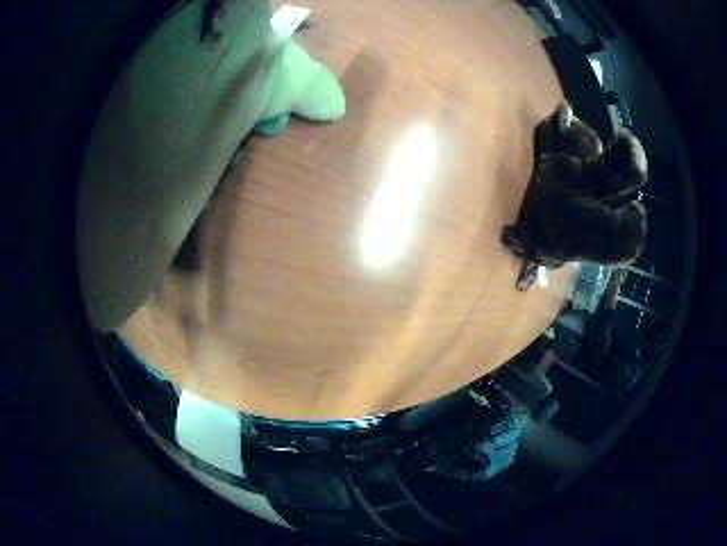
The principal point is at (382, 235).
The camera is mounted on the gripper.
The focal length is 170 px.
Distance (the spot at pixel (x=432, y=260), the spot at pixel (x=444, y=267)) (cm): 1.3
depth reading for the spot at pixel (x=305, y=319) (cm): 8.8
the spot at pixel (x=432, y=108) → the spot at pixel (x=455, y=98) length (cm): 2.6
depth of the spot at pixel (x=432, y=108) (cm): 9.1
